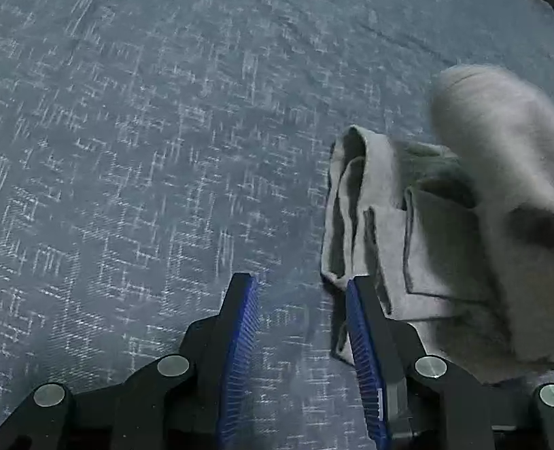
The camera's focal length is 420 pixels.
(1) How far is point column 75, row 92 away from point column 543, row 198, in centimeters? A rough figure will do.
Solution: 28
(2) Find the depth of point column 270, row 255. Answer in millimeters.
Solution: 256
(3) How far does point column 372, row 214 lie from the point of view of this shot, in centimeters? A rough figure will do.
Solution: 26
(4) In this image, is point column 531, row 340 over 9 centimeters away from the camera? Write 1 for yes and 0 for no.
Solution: 1
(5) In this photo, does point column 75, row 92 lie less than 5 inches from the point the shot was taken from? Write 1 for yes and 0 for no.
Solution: 0
